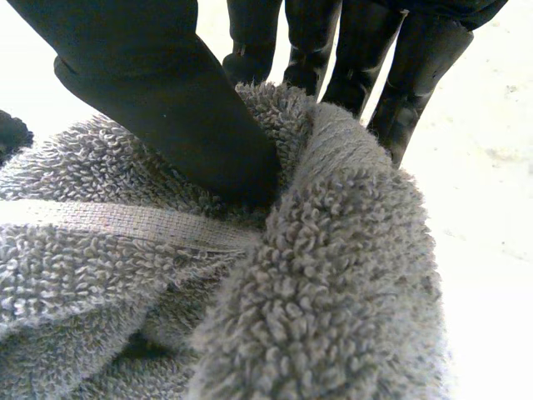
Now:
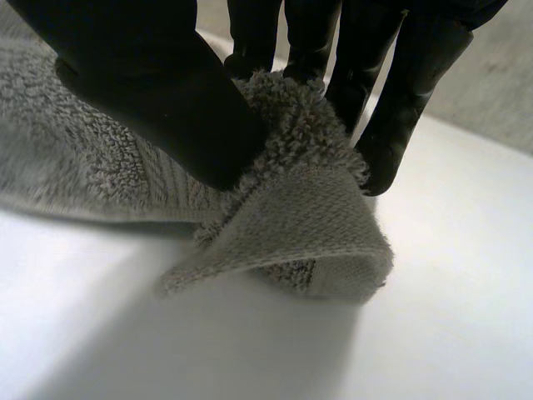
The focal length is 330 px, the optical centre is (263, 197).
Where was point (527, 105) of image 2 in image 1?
out of view
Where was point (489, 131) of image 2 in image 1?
out of view
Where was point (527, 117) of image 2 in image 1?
out of view
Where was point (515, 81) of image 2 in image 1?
out of view
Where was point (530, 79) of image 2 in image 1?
out of view
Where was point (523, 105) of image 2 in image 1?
out of view
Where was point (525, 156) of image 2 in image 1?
out of view
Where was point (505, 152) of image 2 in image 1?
out of view
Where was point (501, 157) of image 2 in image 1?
out of view
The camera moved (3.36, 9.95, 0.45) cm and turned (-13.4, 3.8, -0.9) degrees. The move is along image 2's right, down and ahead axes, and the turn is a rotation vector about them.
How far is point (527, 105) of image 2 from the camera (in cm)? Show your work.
Match in image 1: out of view, so can't triangulate
Depth ~ 55.1 cm
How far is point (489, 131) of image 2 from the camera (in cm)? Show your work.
Match in image 1: out of view, so can't triangulate
Depth ~ 58.7 cm
